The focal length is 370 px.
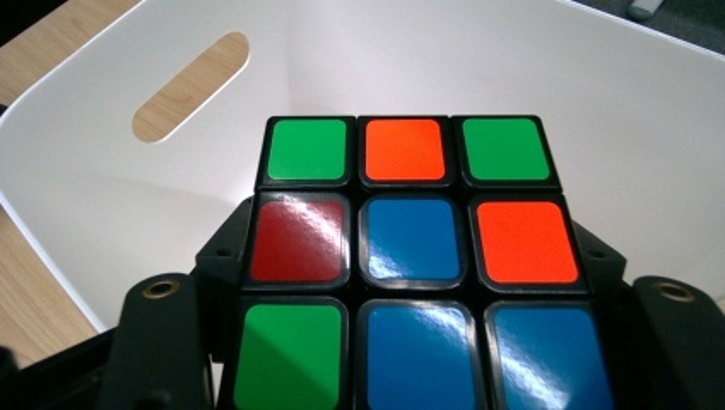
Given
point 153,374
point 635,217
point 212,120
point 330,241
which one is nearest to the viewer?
point 153,374

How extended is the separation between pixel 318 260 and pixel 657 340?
2.22 inches

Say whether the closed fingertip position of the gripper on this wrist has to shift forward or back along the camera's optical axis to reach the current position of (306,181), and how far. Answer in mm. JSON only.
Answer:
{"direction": "back", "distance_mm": 33}

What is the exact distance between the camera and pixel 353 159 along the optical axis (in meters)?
0.08

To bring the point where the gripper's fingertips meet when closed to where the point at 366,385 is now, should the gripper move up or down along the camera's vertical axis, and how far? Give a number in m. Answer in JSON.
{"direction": "down", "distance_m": 0.021}

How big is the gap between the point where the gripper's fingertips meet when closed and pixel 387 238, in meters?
0.04

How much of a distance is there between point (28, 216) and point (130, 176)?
0.08 m

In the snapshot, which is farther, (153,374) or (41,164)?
(41,164)

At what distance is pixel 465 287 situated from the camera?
6.7 cm

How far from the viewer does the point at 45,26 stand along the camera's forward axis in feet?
1.37

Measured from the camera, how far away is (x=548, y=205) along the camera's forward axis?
7.4 centimetres

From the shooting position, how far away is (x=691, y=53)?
124 millimetres

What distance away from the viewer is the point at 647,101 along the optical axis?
143mm

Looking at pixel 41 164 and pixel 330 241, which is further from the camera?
pixel 41 164

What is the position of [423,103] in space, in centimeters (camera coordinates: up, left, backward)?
(6.3, -3.8, -23.2)

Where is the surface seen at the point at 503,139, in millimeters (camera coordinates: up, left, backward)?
(15, -31, -82)

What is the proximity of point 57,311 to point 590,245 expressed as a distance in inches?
13.22

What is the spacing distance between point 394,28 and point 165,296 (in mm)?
181

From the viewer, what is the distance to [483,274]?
6.7 centimetres

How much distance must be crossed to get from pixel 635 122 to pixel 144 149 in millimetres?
236

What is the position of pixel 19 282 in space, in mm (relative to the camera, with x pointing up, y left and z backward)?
(-59, 260, -281)

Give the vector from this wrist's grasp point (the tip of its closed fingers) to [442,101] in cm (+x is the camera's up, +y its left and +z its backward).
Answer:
(6.8, -3.9, -10.8)

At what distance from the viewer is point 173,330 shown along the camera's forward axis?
60 mm

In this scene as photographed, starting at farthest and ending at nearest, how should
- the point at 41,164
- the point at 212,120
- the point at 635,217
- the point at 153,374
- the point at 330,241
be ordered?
the point at 212,120, the point at 635,217, the point at 41,164, the point at 330,241, the point at 153,374

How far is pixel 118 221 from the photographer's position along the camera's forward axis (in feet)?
0.62

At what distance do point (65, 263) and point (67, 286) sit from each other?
1.4 cm

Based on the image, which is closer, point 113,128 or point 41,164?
point 41,164
